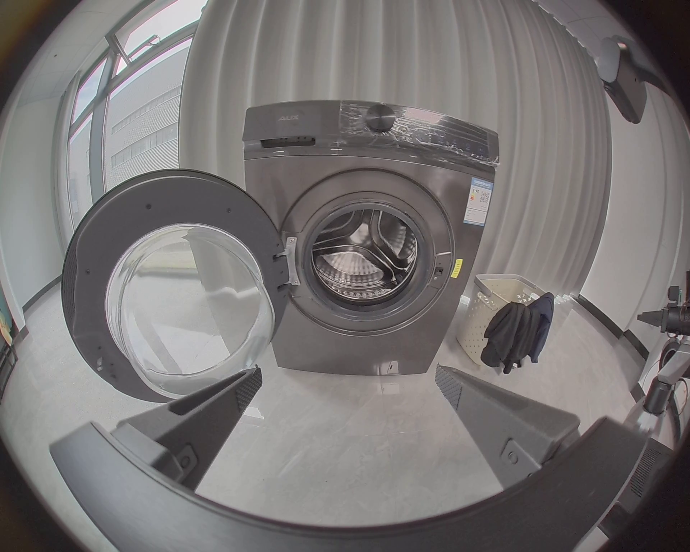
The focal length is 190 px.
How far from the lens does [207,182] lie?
9.14 inches

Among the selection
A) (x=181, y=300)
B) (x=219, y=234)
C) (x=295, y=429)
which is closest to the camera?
(x=219, y=234)

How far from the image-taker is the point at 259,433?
1.469 feet

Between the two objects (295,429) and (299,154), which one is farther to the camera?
(295,429)

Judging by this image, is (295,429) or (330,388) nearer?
(295,429)

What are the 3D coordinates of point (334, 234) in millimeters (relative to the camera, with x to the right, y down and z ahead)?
(-41, -162, 723)

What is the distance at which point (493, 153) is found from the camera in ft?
1.014

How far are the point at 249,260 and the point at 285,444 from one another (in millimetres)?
546

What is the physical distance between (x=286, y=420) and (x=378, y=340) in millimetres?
403

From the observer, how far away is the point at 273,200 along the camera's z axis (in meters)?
0.392

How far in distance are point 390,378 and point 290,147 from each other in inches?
31.70

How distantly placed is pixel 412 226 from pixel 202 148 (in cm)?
113.0

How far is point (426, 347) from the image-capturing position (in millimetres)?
589

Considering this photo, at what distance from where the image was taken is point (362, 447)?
1.440 ft

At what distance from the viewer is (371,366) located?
0.637 meters

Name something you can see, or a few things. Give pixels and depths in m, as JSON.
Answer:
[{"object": "machine", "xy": [366, 244], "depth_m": 0.736}]

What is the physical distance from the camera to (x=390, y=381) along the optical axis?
65.8 centimetres

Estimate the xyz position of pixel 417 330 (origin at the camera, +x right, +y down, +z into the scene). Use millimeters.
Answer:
(225, 171, 552)
